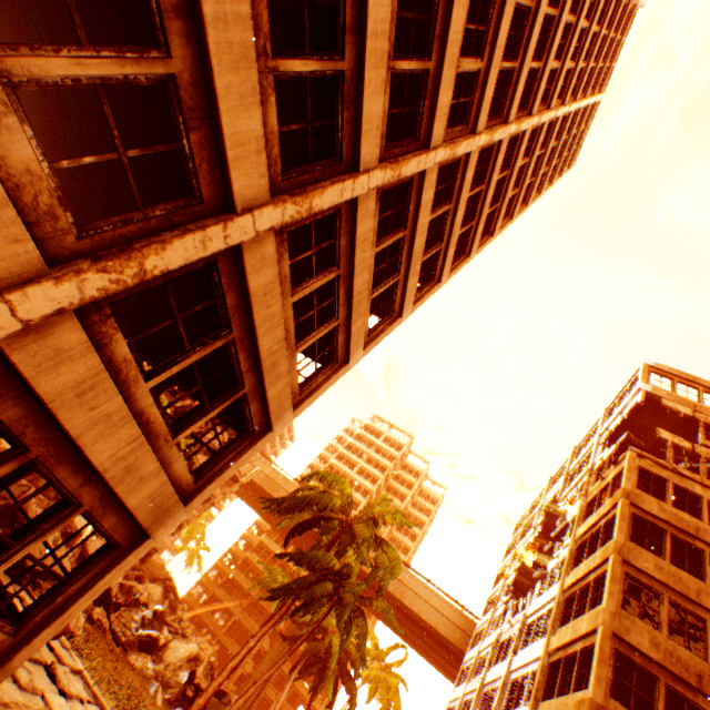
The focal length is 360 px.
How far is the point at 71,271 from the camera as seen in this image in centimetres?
364

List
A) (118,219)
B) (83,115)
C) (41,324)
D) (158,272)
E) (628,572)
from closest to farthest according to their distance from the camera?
(41,324)
(118,219)
(158,272)
(83,115)
(628,572)

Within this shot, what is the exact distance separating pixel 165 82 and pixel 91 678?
519 inches

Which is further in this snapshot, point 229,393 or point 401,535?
point 401,535

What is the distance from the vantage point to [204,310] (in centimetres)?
779

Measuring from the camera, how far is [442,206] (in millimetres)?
11383

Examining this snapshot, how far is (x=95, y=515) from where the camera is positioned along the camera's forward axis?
540cm

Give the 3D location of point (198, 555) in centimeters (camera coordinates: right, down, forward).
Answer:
(-2030, 2589, 4591)

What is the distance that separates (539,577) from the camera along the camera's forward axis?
2708 centimetres

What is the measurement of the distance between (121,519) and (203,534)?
54.5 metres

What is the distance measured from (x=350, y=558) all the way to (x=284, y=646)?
1067 inches

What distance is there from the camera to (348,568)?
49.2ft

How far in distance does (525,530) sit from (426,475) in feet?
145

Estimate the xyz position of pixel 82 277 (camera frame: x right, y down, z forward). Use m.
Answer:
(-2.87, -0.81, 3.74)

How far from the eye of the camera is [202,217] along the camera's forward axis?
4773 mm

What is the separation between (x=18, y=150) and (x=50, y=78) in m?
0.69

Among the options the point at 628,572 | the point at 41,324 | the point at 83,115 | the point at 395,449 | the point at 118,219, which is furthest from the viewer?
the point at 395,449

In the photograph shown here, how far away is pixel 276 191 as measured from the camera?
221 inches

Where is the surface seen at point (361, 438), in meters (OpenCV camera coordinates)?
(1.25, 17.21, 72.94)

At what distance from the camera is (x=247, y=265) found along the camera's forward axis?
560 centimetres

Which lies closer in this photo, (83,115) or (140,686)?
(83,115)

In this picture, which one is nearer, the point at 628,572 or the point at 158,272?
the point at 158,272

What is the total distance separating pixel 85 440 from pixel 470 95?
1187 centimetres
